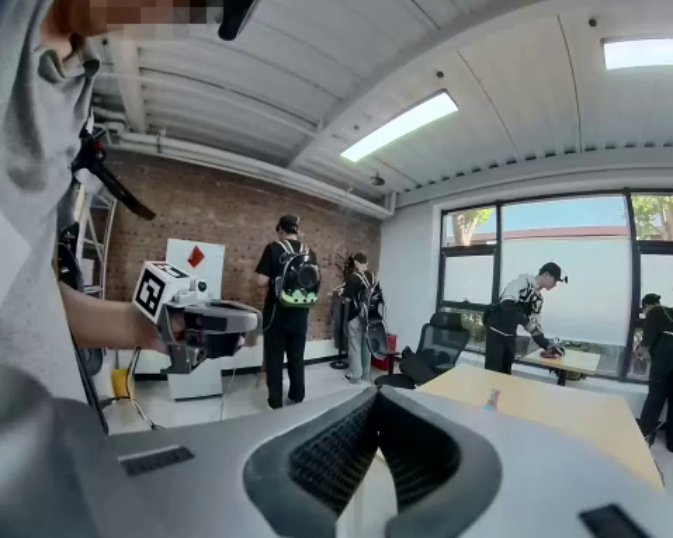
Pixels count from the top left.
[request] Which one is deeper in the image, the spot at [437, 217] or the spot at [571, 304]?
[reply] The spot at [437, 217].
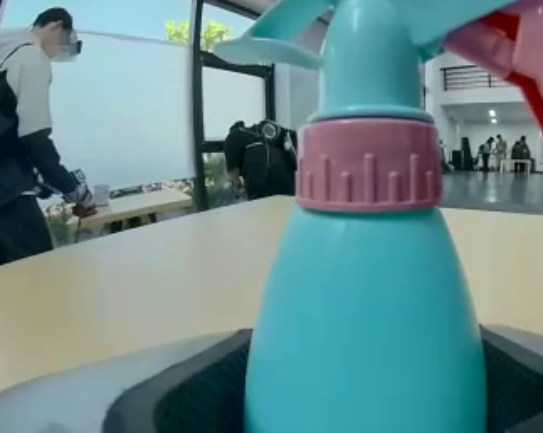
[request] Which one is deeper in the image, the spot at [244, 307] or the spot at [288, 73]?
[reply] The spot at [288, 73].
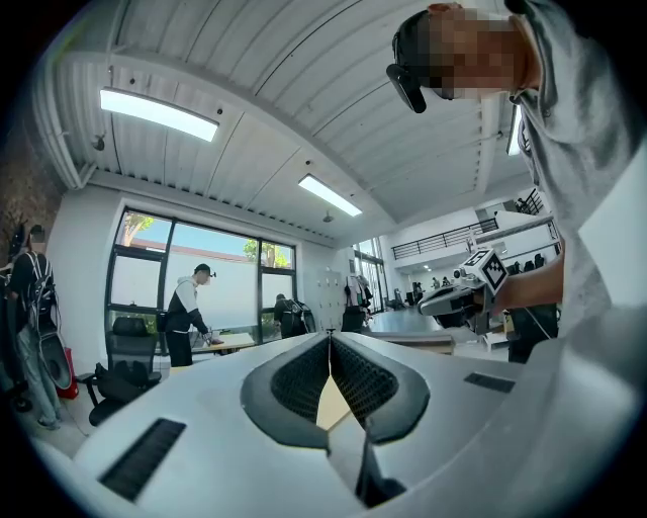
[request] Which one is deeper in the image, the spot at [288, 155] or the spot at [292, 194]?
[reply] The spot at [292, 194].
